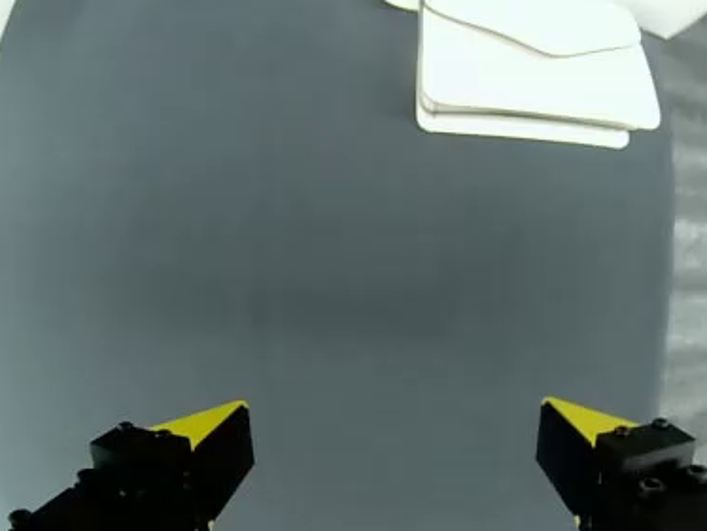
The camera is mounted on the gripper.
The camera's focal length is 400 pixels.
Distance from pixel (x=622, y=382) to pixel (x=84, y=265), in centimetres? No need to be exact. 54
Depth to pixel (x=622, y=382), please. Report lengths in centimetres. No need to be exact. 30
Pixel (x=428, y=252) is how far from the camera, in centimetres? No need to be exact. 32
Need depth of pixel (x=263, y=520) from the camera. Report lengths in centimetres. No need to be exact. 34
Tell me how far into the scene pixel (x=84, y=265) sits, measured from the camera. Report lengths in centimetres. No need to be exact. 35
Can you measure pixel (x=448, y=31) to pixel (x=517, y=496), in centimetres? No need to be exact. 41
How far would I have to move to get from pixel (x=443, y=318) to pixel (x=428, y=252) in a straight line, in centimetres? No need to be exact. 5
